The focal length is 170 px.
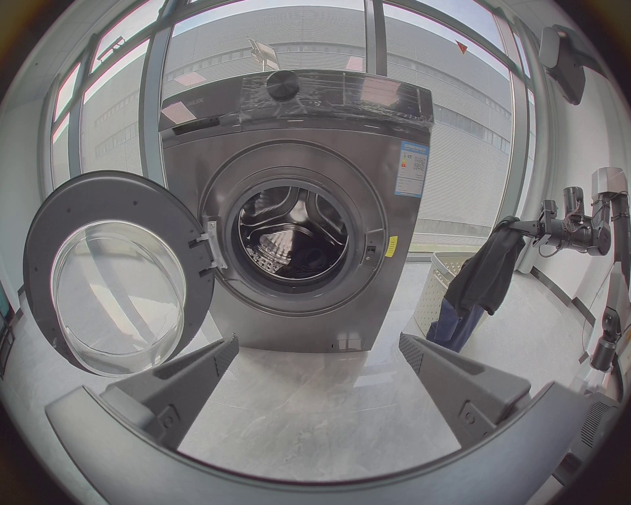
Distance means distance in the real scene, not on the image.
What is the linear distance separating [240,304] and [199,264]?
0.190m

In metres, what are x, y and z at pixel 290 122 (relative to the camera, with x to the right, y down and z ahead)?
(-0.044, -0.234, 0.263)

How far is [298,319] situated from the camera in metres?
0.502

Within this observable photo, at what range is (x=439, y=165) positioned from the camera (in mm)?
994

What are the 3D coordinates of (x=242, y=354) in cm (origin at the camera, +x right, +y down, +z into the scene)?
(-28.9, 41.1, 58.4)

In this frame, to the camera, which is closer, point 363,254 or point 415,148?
point 415,148

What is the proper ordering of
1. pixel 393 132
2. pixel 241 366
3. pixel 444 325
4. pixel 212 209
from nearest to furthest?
pixel 393 132
pixel 212 209
pixel 444 325
pixel 241 366

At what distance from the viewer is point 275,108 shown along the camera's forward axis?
245 mm

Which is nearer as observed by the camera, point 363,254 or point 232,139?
point 232,139

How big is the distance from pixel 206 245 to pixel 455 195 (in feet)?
5.342

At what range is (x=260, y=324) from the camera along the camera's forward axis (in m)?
0.521

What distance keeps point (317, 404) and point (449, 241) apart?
1.586m

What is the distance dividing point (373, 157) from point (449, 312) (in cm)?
51.4

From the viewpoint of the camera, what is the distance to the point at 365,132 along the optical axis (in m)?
0.270

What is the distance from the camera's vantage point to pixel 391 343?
2.128 feet

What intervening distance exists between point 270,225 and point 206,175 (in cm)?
32.4

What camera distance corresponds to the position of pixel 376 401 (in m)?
0.439

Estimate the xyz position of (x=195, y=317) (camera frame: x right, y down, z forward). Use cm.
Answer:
(-30.3, 16.6, 36.1)

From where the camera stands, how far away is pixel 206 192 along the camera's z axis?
329 mm

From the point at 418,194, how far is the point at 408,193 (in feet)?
0.080

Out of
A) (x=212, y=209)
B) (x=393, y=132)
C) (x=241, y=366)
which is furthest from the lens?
(x=241, y=366)

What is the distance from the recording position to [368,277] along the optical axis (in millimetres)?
431

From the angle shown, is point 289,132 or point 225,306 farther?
point 225,306
